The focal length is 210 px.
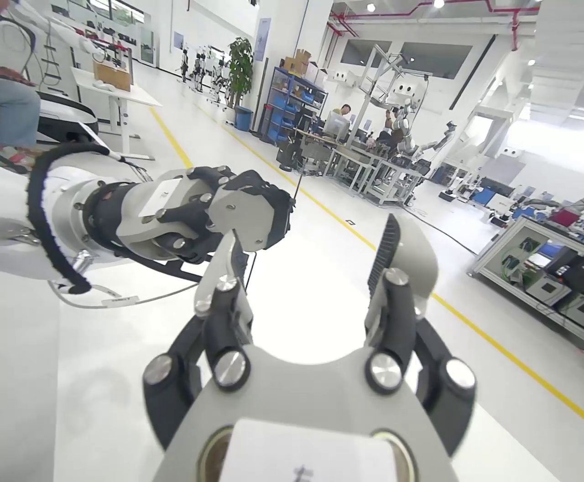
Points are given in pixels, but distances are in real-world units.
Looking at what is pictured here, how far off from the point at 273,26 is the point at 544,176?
7.06 metres

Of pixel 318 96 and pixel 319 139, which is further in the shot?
pixel 318 96

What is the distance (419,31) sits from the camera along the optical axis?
5.51 meters

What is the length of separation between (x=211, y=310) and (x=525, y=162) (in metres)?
7.61

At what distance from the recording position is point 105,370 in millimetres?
287

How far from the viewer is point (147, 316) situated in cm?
36.5

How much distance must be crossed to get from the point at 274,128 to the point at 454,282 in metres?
4.93

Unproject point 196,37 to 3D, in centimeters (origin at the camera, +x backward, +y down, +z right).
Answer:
(-551.1, -510.8, -307.0)

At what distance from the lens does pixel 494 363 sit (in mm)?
1606

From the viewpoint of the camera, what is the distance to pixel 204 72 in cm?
587.1

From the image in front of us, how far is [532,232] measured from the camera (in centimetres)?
234.8

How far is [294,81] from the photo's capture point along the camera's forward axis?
4735 mm

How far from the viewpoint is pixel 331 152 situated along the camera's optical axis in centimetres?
451.8

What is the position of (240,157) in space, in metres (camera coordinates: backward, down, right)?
(-3.634, -1.226, -1.237)

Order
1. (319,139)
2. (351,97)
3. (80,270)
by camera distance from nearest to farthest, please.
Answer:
(80,270)
(319,139)
(351,97)

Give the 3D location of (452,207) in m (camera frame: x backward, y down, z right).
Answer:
(-5.686, -0.508, 4.024)

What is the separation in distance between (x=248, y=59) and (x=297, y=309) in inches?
237.49

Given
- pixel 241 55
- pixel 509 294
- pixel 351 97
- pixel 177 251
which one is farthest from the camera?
pixel 351 97

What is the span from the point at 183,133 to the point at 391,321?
442.1cm

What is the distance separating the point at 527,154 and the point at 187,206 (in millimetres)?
7652

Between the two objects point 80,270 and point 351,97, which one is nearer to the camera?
point 80,270

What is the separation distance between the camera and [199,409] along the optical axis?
0.170ft
